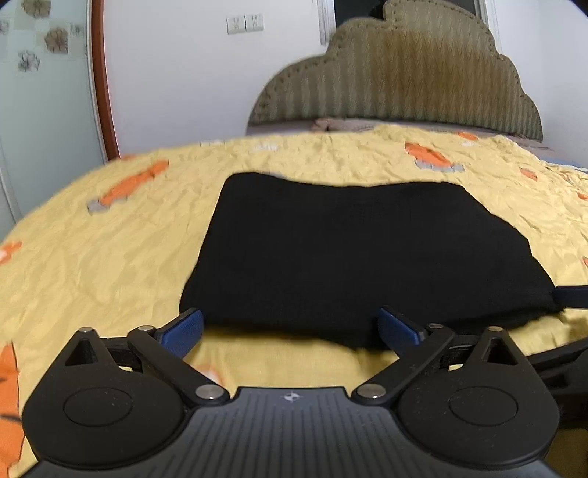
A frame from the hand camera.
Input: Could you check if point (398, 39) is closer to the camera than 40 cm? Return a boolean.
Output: false
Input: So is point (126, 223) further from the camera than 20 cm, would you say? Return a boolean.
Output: true
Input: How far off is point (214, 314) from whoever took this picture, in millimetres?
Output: Roughly 158 mm from the viewpoint.
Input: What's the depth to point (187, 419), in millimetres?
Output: The depth is 51 mm.
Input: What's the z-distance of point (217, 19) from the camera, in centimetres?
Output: I'd say 98.5 cm.
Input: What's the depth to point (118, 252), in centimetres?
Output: It's roughly 24.7 cm from the lens.
